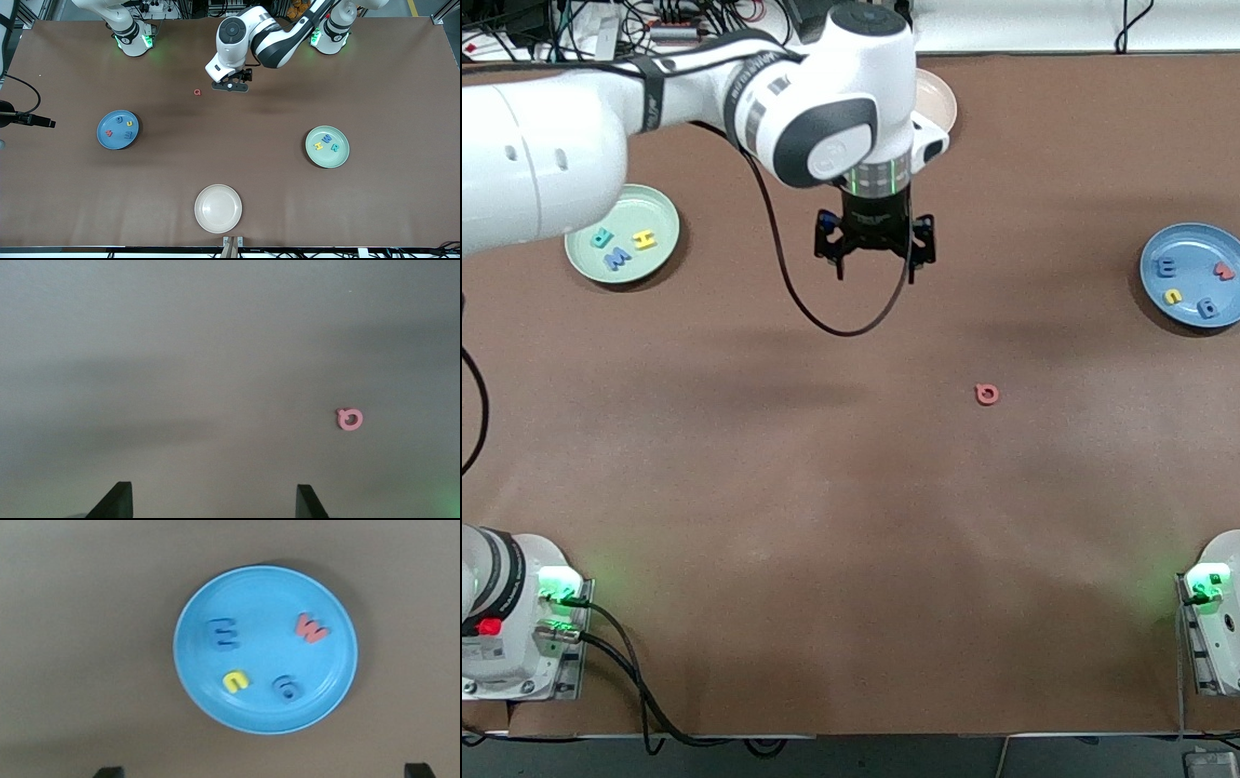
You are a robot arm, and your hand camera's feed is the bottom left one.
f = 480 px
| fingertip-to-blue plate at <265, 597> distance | 14 inches |
